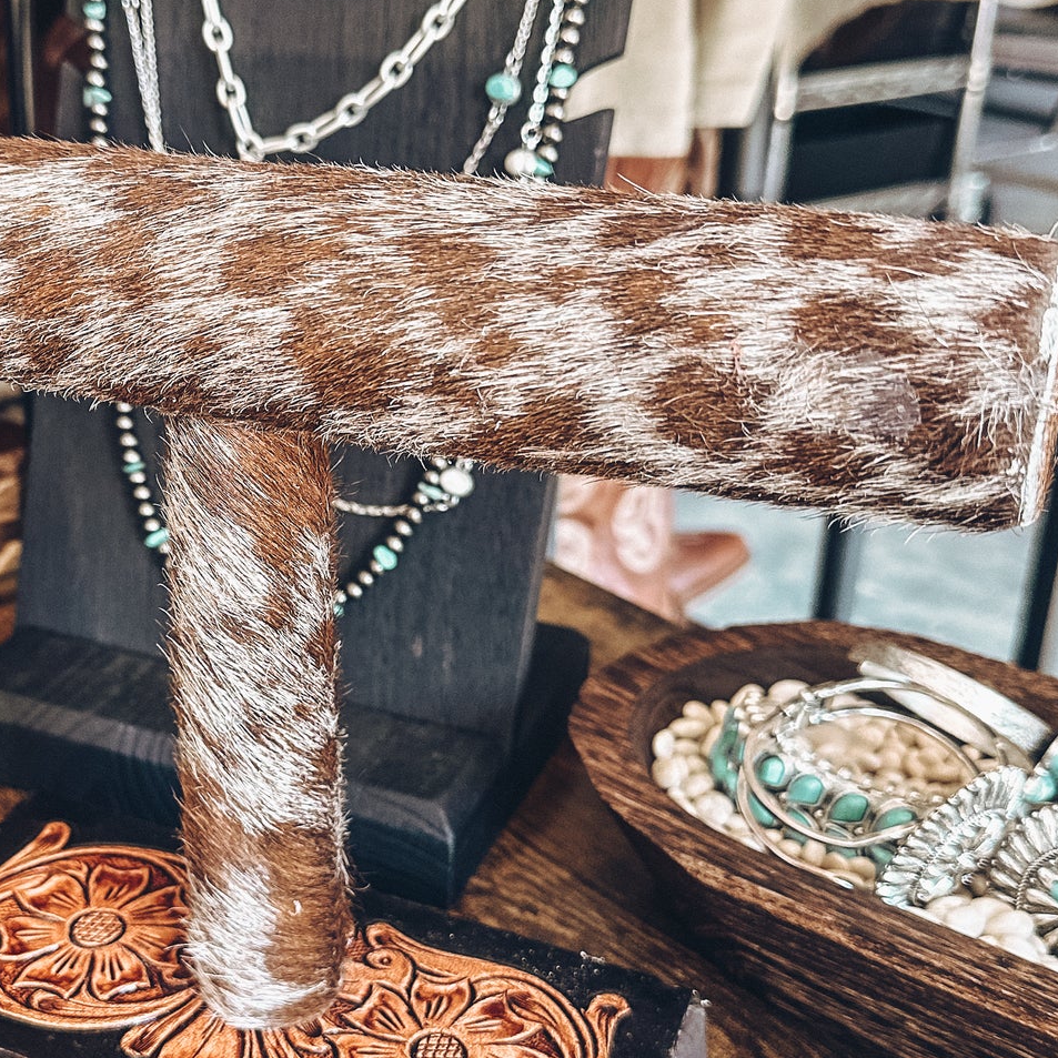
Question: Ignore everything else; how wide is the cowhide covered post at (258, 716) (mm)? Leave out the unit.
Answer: 33

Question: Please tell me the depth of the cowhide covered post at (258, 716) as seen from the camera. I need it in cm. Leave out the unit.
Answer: 47.2

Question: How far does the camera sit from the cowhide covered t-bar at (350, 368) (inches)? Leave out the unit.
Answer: 16.0

